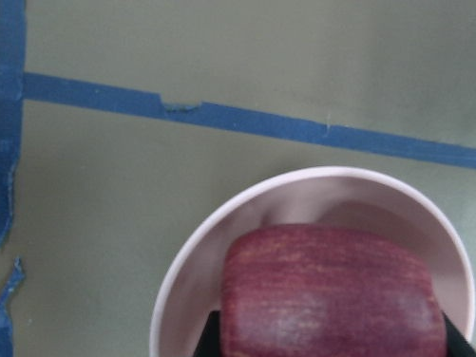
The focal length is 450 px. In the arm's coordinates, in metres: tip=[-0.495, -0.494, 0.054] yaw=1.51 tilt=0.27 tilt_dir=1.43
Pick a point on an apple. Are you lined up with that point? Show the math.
Apple: at (333, 334)
Going straight down, the gripper lands at: (325, 333)
Offset right in the image ≈ -0.008 m
Offset up in the image ≈ 0.017 m
Image right, in the arm's axes = (cos(yaw), sin(yaw)) = (cos(1.51), sin(1.51)) = (0.061, 0.998)
Image up, in the arm's axes = (-sin(yaw), cos(yaw)) = (-0.998, 0.061)
Move = offset right * image right + offset up * image up = -0.008 * (0.061, 0.998) + 0.017 * (-0.998, 0.061) = (-0.017, -0.007) m
New position = tip + move = (-0.495, -0.494) + (-0.017, -0.007) = (-0.512, -0.501) m
Length of the move = sqrt((-0.017)^2 + (-0.007)^2) = 0.018 m
Lined up (within 0.02 m)? 0.018 < 0.02, so yes
